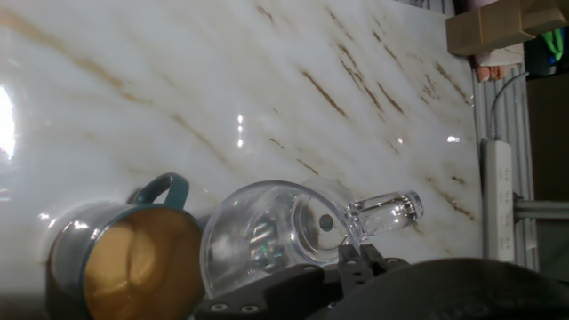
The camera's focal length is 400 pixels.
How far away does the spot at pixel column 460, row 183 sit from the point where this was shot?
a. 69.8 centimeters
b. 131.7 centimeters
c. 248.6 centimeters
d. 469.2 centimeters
a. 69.8 centimeters
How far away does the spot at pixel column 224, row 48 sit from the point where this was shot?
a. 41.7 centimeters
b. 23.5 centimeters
a. 41.7 centimeters
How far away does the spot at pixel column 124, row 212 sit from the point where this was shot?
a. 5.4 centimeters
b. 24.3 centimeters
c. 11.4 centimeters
b. 24.3 centimeters
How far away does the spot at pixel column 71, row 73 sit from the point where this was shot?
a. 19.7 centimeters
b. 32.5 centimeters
b. 32.5 centimeters
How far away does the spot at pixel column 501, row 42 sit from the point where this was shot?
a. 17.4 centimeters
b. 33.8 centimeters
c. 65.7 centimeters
c. 65.7 centimeters
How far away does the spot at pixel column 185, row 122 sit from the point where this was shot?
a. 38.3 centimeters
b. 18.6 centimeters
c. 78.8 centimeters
a. 38.3 centimeters
